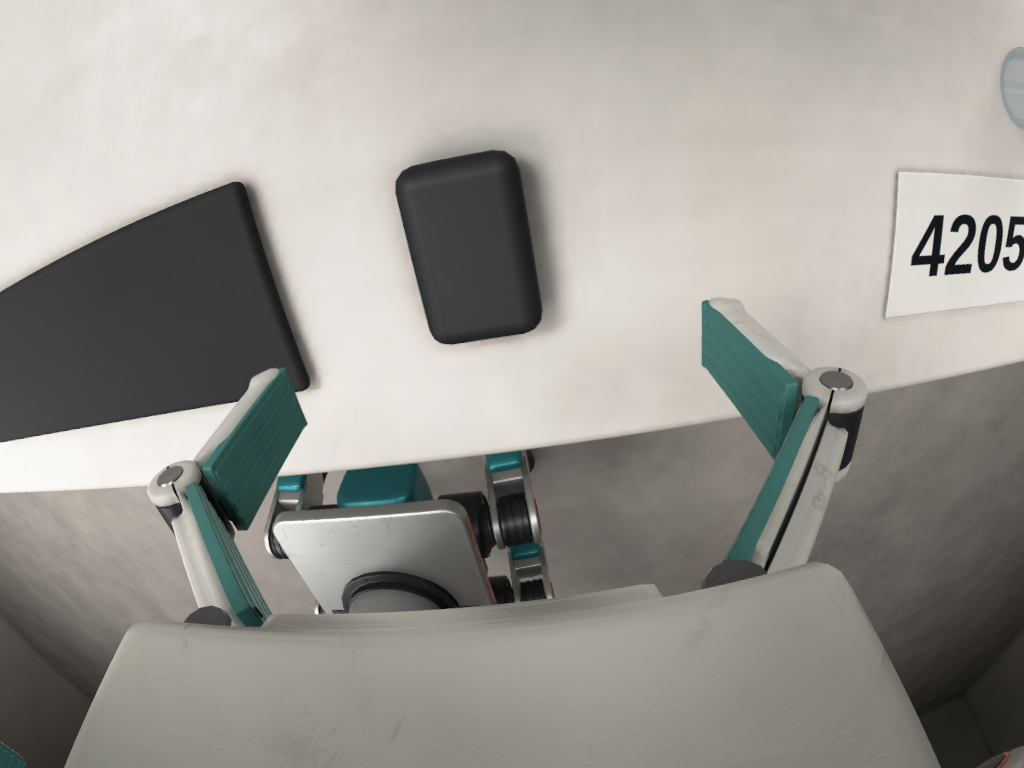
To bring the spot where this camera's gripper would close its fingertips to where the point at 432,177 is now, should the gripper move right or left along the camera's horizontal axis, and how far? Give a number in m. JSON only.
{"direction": "left", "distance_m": 0.035}

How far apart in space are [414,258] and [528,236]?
0.065 metres

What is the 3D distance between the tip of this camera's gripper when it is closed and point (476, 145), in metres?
0.158

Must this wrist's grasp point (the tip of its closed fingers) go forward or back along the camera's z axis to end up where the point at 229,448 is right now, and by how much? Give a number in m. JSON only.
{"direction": "back", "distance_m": 0.042}

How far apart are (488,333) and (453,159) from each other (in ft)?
0.333

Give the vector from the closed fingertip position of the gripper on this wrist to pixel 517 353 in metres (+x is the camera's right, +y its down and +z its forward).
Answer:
(0.010, -0.013, 0.161)

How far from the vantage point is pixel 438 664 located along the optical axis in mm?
47

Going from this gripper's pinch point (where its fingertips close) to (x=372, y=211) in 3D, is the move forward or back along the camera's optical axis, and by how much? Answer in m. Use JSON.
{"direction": "forward", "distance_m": 0.113}

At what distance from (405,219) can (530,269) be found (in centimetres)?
7.5

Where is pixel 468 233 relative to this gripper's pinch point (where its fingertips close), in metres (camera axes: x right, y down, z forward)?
(-0.017, -0.074, 0.095)

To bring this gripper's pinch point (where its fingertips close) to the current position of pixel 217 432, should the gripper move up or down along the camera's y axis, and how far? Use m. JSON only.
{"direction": "down", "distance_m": 0.021}

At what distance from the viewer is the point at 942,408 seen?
1.238m

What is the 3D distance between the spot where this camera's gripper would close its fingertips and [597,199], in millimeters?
158

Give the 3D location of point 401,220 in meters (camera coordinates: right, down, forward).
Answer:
(-0.065, -0.096, 0.288)

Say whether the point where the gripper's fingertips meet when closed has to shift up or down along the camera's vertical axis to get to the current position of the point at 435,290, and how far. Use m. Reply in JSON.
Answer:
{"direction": "up", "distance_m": 0.046}

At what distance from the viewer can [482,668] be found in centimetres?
4.6

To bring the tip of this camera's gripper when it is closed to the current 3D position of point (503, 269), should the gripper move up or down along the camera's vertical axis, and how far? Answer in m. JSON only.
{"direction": "up", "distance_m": 0.056}

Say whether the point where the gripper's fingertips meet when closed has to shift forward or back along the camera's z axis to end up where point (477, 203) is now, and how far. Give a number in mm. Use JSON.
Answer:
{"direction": "forward", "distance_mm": 87}

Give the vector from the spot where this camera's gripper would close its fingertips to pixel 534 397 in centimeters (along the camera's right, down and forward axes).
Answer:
(2.2, 1.6, 17.8)

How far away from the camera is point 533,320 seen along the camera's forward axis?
0.296m
